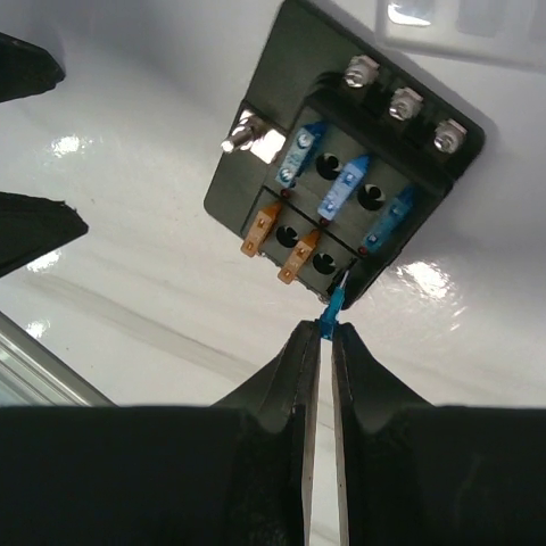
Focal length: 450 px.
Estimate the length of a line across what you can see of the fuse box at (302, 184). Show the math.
Real size ~ 7.8 cm
Edges: (250, 256), (392, 63)
Apparent size = sqrt((392 - 250)**2 + (256 - 63)**2) = 240 px
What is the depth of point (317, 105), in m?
0.126
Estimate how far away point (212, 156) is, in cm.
16.9
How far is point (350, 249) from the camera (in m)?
0.143
